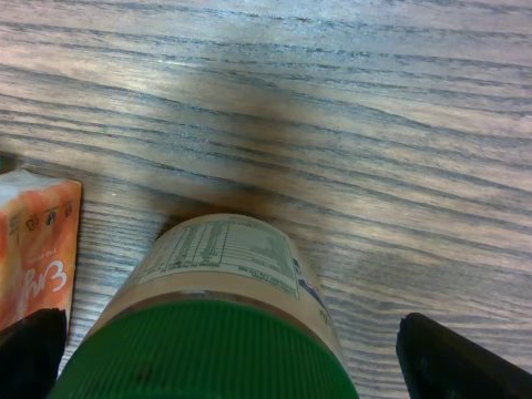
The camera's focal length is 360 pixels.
> To line the hand up with the green-lidded jar, how far left or right, and how far up or down (mm)? Return JSON. Use signs: + is right and up.
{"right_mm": -3, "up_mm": 22}
> State the lateral offset of the green lid with respect to the gripper tips. Measure in mm. Return JSON. Count right as positive.
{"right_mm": -5}
